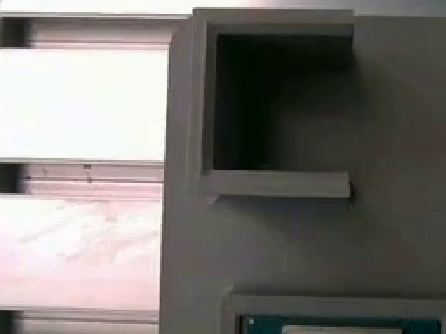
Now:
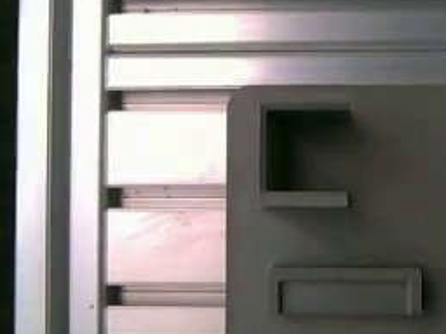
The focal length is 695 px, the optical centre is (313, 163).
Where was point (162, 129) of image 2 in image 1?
[79, 76]
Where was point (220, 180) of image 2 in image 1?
[162, 154]
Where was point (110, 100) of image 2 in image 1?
[5, 32]
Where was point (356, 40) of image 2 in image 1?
out of view
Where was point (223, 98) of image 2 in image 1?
[170, 31]
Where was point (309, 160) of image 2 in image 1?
[296, 128]
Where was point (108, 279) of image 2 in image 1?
out of view
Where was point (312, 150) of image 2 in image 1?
[301, 112]
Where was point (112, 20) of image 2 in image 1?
out of view
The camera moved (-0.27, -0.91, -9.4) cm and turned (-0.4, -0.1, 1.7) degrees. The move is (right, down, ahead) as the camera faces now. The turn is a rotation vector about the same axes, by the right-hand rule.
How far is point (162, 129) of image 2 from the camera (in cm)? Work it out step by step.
Match in image 1: (79, 76)
Lens distortion: small
Corrected for the turn = (79, 76) rotated by (0.4, 0.1, -1.7) degrees = (78, 78)
Disparity in x = 78 − 162 = -84 px
Pixels from centre = 78 − 313 = -235 px
Depth = (focal length × move right − pixels from centre × move ahead) ÷ disparity = (695 × (-0.27) − (-235) × (-9.4)) ÷ (-84) = (-187.65 − 2209) ÷ (-84) = -2396.65 ÷ (-84) = 28.5 cm
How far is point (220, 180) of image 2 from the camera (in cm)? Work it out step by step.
Match in image 1: (162, 154)
Lens distortion: small
Corrected for the turn = (162, 154) rotated by (0.4, 0.1, -1.7) degrees = (163, 154)
Disparity in x = 163 − 220 = -57 px
Pixels from centre = 163 − 313 = -150 px
Depth = (focal length × move right − pixels from centre × move ahead) ÷ disparity = (695 × (-0.27) − (-150) × (-9.4)) ÷ (-57) = (-187.65 − 1410) ÷ (-57) = -1597.65 ÷ (-57) = 28.0 cm
